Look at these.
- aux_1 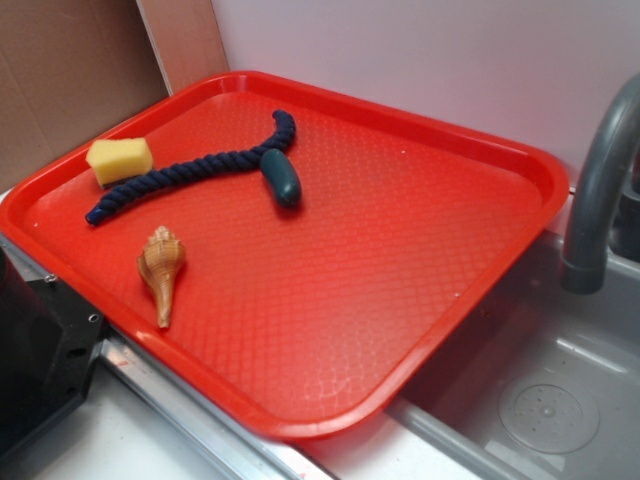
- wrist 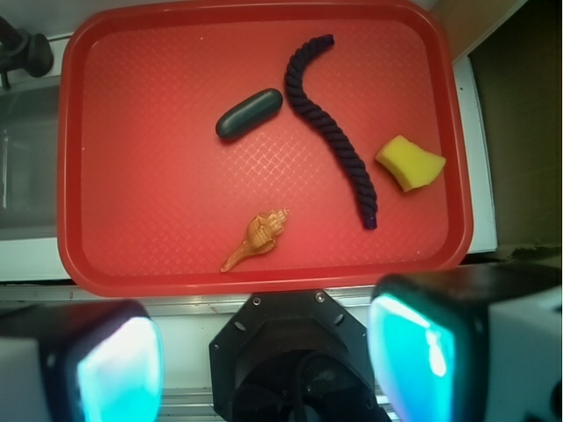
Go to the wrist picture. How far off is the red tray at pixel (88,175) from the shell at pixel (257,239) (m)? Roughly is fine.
0.19 m
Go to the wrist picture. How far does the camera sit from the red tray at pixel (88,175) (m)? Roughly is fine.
0.29 m
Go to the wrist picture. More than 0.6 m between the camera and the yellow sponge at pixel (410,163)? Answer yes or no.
No
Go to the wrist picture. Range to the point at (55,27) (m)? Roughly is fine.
0.30 m
